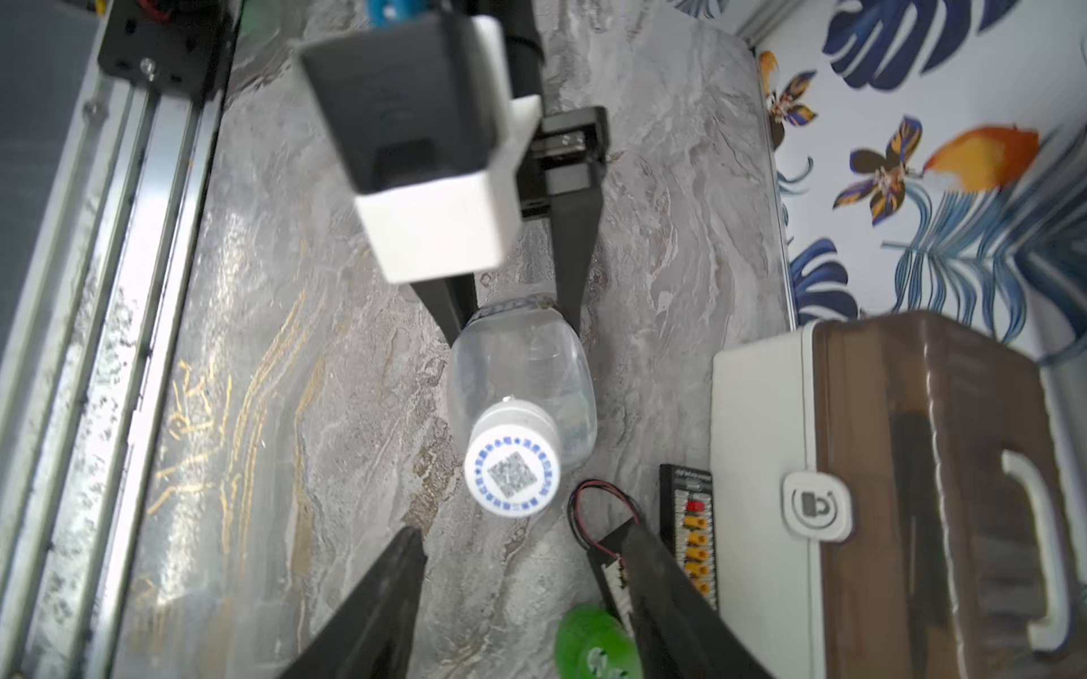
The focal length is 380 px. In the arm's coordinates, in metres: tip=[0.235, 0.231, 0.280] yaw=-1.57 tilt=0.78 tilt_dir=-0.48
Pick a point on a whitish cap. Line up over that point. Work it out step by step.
Whitish cap: pixel (511, 471)
Where the gripper would land: (402, 454)
Error right in the image ≈ 0.000 m
Error up in the image ≈ 0.016 m (measured parallel to the ground, though from here the point appears below the landing spot)
Image right, in the arm's axes = (cos(yaw), sin(yaw)) = (cos(-1.57), sin(-1.57)) = (0.001, -1.000)
Image up, in the arm's axes = (-sin(yaw), cos(yaw)) = (1.000, 0.001)
Move = error right × image right + error up × image up = 0.000 × (0.001, -1.000) + 0.016 × (1.000, 0.001) = (0.016, 0.000) m
New position = tip + move = (0.235, 0.231) + (0.016, 0.000) = (0.251, 0.231) m
Length of the move = √(0.016² + 0.000²) = 0.016 m
Lined up before moving (within 0.02 m)? 0.016 < 0.02, so yes
